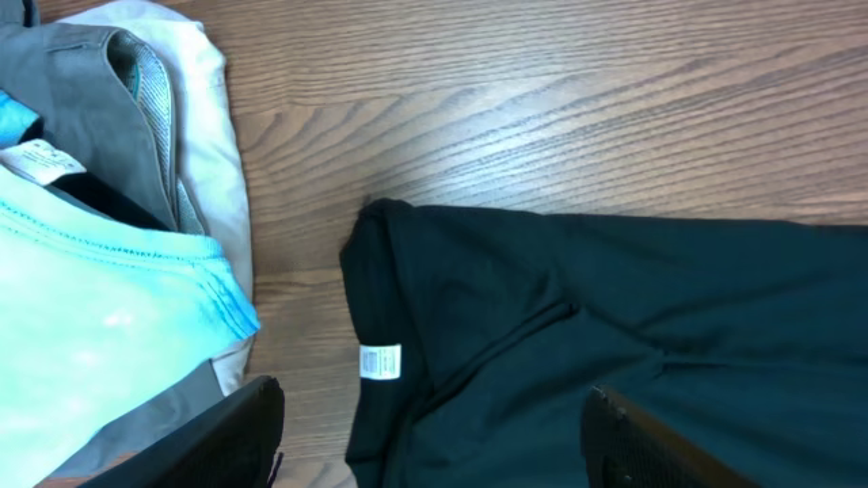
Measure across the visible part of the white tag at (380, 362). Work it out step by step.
Physical span ≈ 3.2 cm
Edges: (360, 362), (400, 362)
Span in the image = 400 - 360 = 40 px
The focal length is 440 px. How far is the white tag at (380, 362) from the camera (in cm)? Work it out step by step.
Depth = focal length × physical span / span in the image = 440 × 3.2 / 40 = 35.2 cm
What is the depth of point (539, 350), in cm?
35.1
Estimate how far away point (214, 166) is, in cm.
30.9
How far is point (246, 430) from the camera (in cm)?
7.8
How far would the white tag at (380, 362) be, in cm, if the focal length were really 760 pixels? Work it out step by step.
Depth = focal length × physical span / span in the image = 760 × 3.2 / 40 = 60.8 cm
